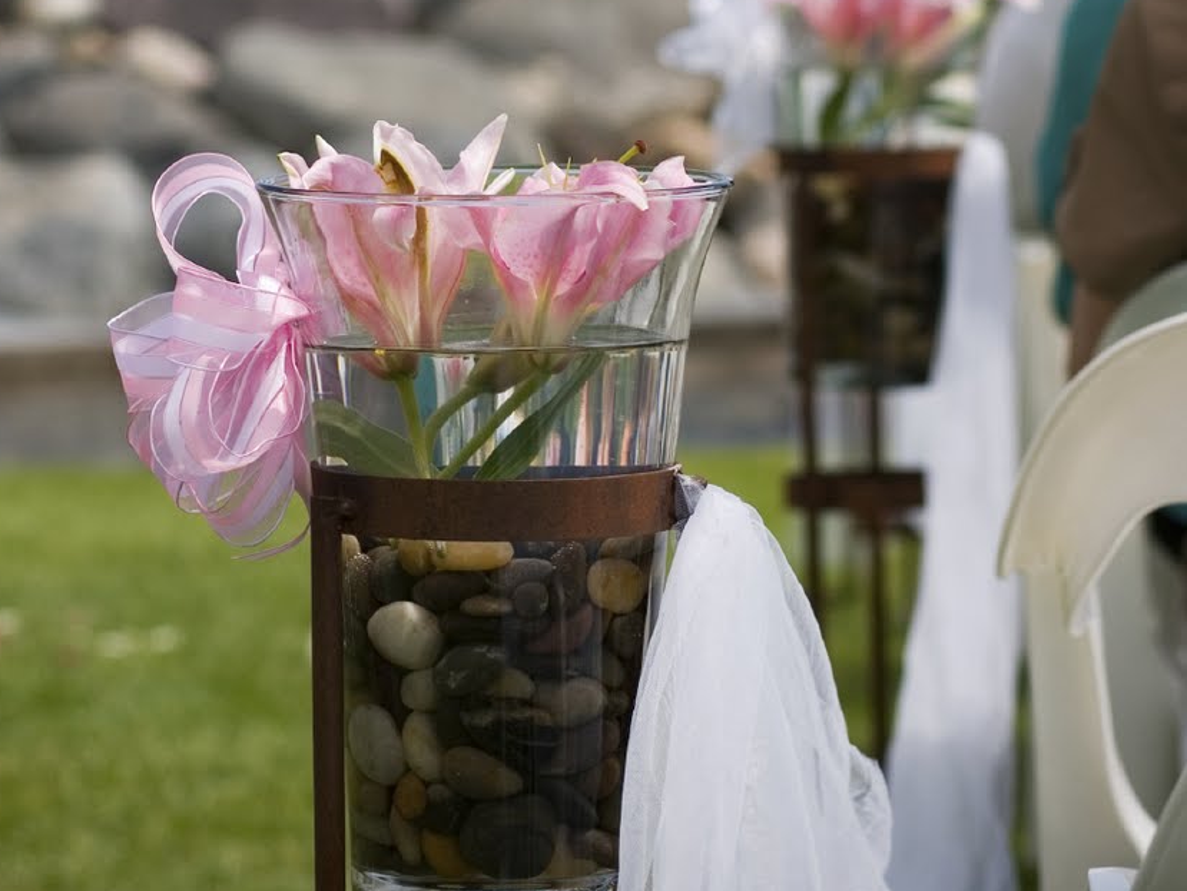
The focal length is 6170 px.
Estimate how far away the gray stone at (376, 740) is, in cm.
343.6
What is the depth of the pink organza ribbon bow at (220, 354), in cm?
352.1
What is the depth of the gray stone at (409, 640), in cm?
338.3
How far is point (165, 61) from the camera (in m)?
19.53
